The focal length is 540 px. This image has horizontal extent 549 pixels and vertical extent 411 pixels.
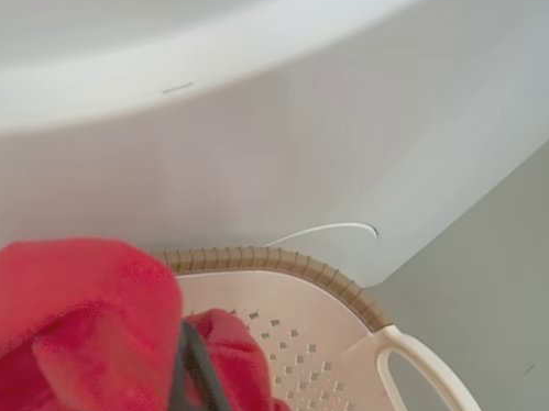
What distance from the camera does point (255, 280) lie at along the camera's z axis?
0.278 meters

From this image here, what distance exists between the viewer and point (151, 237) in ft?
0.888

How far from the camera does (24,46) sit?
171mm

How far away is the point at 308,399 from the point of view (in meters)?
0.276

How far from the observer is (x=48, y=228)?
229 millimetres

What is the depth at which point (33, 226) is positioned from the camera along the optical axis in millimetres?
224

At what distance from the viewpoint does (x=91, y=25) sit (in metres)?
0.178
